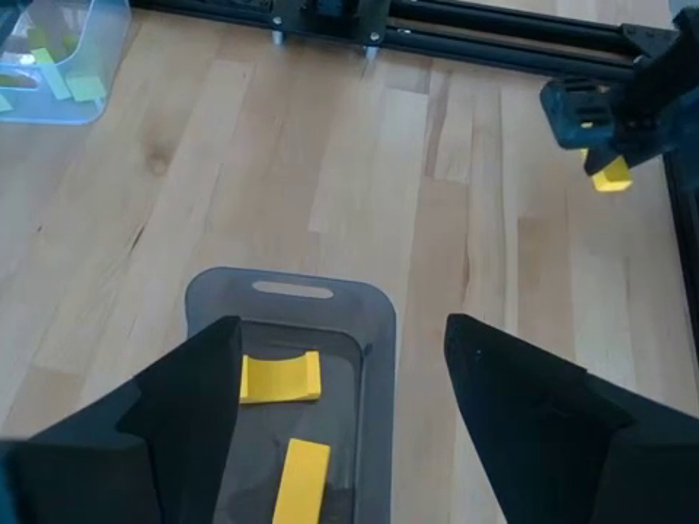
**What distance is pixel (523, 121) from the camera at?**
approximately 19.8 in

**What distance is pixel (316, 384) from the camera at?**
approximately 13.6 in

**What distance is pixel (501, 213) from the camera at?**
approximately 17.8 in

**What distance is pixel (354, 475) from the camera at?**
approximately 13.4 in

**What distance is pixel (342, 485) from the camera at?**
approximately 13.3 in

